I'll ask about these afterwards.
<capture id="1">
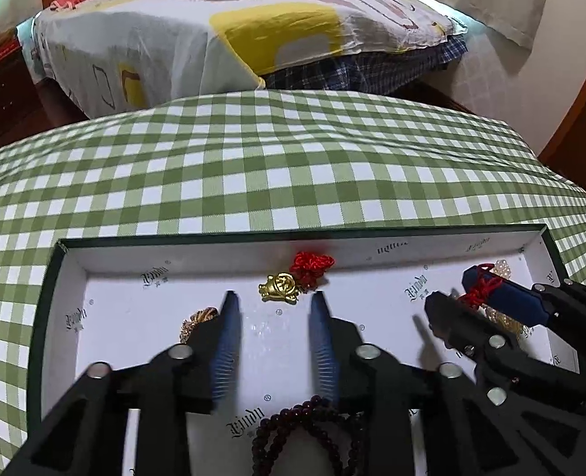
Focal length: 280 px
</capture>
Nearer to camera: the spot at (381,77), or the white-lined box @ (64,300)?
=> The white-lined box @ (64,300) is nearer.
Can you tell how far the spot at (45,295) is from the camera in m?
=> Somewhere near 0.092 m.
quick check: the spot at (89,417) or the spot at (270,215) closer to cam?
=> the spot at (89,417)
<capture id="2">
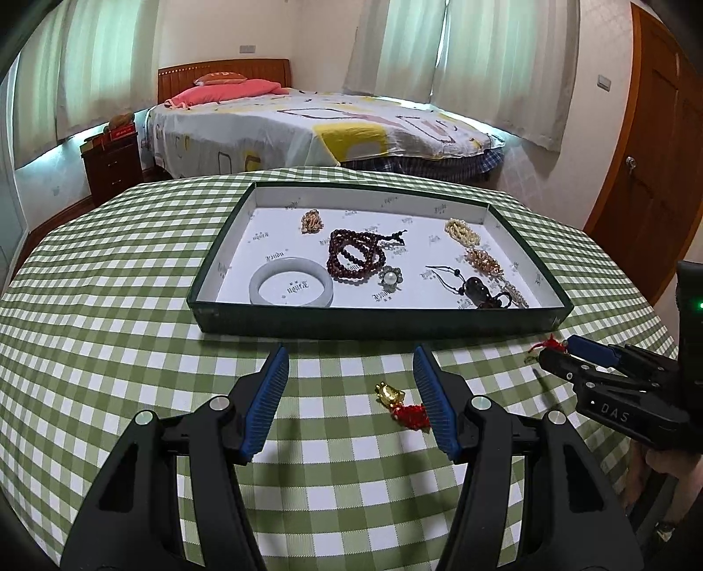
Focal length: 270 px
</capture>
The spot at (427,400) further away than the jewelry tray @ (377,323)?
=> no
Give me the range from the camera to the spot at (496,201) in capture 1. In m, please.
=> I'd estimate 0.199 m.
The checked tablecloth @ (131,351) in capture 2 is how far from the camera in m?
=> Roughly 0.152 m from the viewpoint.
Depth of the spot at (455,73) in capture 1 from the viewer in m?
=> Roughly 1.121 m from the viewpoint.
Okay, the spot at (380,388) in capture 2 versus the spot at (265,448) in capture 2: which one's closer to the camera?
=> The nearer one is the spot at (265,448) in capture 2.
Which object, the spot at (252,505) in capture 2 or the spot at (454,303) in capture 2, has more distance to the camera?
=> Probably the spot at (454,303) in capture 2.
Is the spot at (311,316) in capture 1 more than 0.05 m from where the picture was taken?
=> yes
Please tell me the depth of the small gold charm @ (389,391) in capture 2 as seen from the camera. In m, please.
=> I'd estimate 0.159 m.
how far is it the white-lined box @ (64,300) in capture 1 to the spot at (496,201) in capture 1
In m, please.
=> I get 0.323 m.
